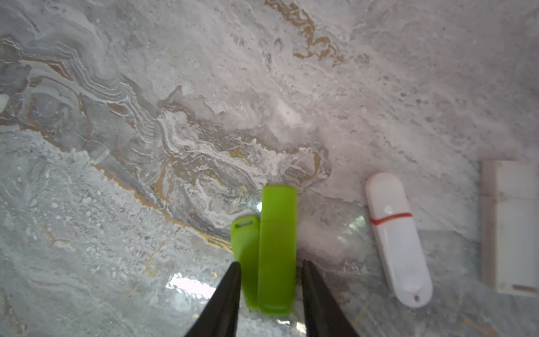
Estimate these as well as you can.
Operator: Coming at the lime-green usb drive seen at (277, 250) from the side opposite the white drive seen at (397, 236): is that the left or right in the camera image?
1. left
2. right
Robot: 1. left
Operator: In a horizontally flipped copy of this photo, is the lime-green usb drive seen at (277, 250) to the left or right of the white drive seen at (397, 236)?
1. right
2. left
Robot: 1. right
